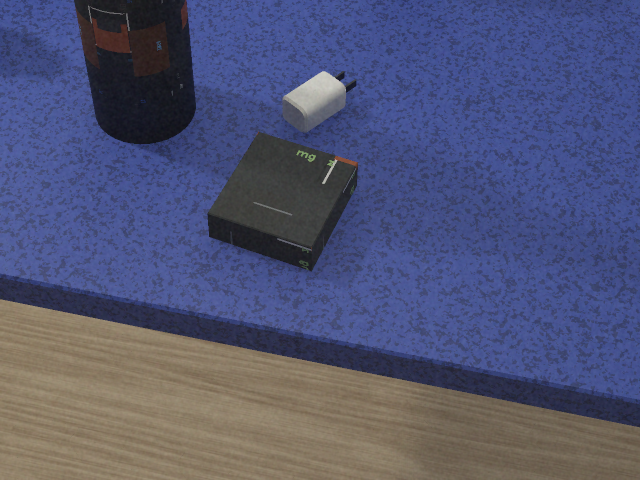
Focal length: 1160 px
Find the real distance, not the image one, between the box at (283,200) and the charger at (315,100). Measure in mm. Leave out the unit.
101
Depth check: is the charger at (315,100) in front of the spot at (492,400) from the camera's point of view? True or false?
True
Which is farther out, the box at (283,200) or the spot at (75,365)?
spot at (75,365)
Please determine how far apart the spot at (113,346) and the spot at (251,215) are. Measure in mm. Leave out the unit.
917
